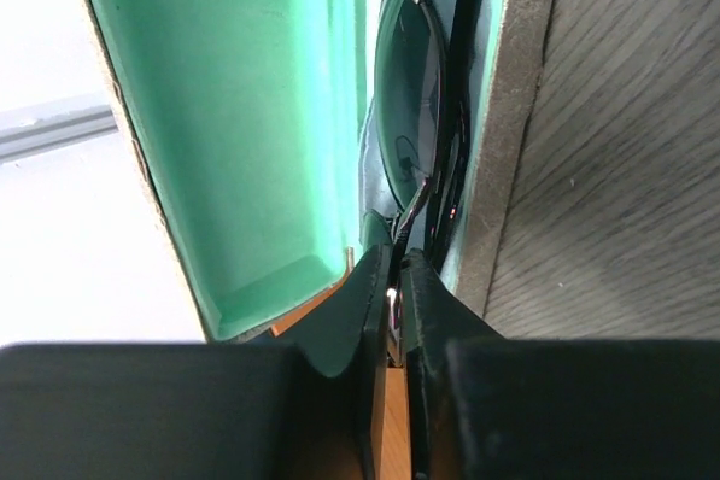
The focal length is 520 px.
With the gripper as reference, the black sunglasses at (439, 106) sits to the right.
